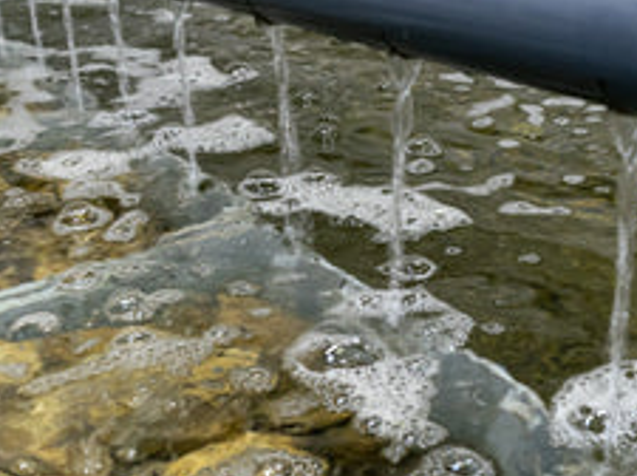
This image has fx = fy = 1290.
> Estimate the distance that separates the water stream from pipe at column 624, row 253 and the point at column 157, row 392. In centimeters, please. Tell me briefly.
About 25.7 cm apart.
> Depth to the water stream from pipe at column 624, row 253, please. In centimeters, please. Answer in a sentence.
Its depth is about 63.2 cm.
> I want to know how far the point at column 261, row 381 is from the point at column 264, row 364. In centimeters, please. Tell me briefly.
Close to 1.9 cm.
